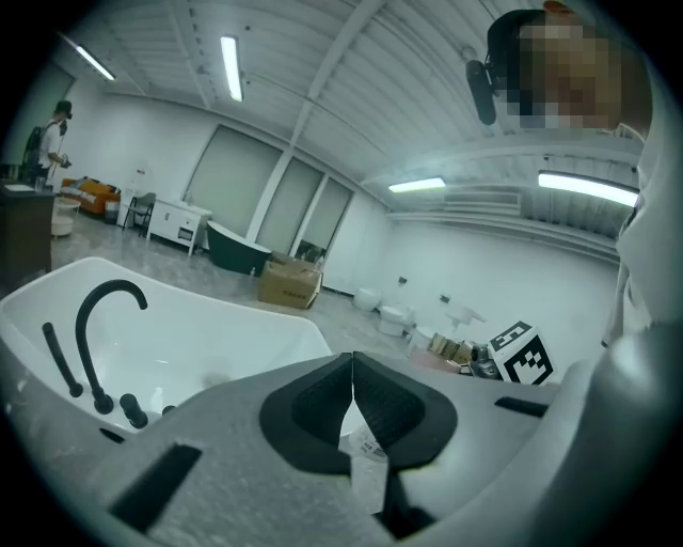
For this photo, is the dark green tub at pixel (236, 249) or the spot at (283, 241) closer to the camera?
It's the dark green tub at pixel (236, 249).

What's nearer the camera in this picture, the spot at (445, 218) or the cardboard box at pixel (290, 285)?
the cardboard box at pixel (290, 285)

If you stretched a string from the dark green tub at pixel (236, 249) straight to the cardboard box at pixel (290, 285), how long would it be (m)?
Best guess: 1.28m.

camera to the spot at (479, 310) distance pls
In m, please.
I'd estimate 2.30m.

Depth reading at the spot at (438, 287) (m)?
Estimated at 3.07m.

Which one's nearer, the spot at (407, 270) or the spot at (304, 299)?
Pretty sure it's the spot at (304, 299).

